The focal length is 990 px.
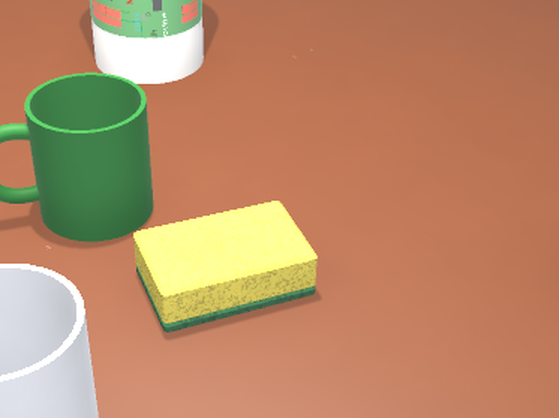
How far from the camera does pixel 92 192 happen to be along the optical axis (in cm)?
60.7

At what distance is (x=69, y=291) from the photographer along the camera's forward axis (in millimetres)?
444

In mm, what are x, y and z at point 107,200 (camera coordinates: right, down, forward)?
(-106, -5, 613)

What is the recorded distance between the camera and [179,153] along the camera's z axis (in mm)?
713

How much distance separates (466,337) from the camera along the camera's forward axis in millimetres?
565

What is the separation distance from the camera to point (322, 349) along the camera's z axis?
555 mm

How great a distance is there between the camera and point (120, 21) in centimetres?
76.3

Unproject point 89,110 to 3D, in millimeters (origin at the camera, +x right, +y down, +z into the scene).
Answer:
(-124, -64, 652)

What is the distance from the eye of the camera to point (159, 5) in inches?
29.71

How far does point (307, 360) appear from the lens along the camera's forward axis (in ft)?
1.799

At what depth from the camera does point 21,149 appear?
713mm

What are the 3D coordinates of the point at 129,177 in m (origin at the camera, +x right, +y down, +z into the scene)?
(-0.092, -0.019, 0.614)
